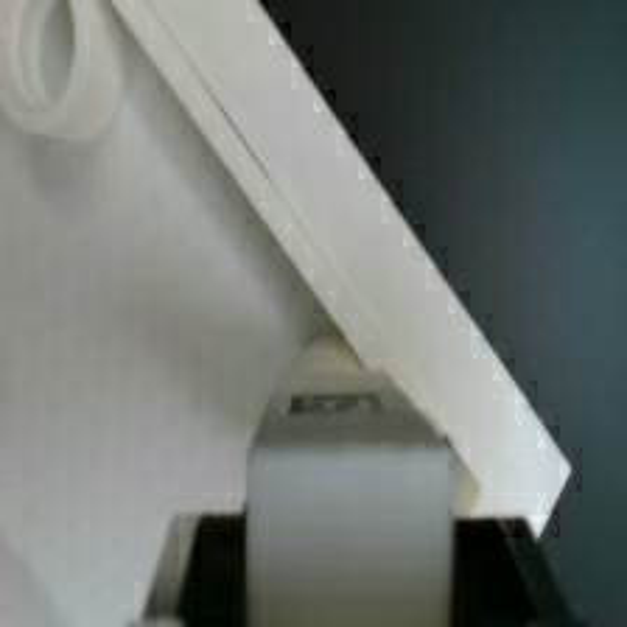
depth to the spot at <222, 351> = 16 cm.
depth to the spot at <320, 177> = 13 cm.
depth to the spot at <15, 51> = 13 cm.
depth to the spot at <183, 387> = 16 cm.
depth to the spot at <34, 281> = 16 cm.
depth to the spot at <132, 323> = 16 cm.
distance from camera to the spot at <233, 65> = 13 cm.
real distance the spot at <222, 351> to the spot at <233, 65> = 6 cm.
